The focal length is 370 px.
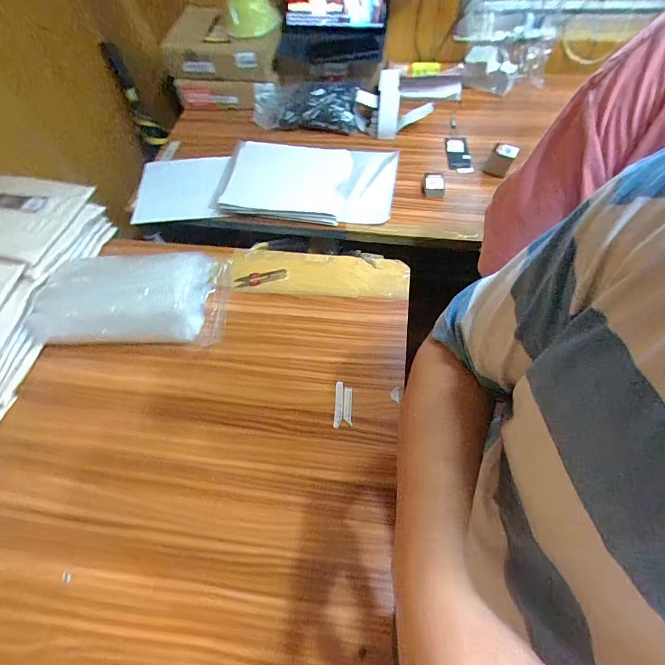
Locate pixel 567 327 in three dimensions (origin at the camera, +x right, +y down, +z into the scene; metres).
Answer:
(0.145, -0.003, 0.225)

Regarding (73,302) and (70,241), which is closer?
(73,302)

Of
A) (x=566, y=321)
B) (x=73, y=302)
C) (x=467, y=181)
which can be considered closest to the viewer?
(x=566, y=321)

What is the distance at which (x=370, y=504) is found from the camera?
0.527 meters

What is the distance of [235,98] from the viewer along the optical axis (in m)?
0.943

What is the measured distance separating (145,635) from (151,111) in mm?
1227

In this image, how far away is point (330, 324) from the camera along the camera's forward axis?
675 millimetres

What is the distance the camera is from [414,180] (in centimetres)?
84.5

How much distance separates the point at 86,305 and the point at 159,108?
74.3cm

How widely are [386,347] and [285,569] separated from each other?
14.44 inches

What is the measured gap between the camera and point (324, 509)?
526 mm

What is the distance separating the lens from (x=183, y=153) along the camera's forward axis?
0.952m

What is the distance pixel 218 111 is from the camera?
0.952m

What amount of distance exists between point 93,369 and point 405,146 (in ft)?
2.735

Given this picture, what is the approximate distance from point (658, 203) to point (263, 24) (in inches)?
40.36

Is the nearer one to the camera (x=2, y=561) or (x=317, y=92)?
(x=2, y=561)

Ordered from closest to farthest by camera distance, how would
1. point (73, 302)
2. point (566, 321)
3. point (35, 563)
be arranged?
point (566, 321), point (35, 563), point (73, 302)

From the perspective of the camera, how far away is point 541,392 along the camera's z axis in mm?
239

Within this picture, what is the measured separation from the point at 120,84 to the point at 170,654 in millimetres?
1270

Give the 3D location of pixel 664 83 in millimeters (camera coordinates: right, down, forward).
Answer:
(273, -205, 301)

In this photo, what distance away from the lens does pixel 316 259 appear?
741 millimetres

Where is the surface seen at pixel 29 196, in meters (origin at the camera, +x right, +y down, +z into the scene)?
(-0.586, -0.263, 0.707)
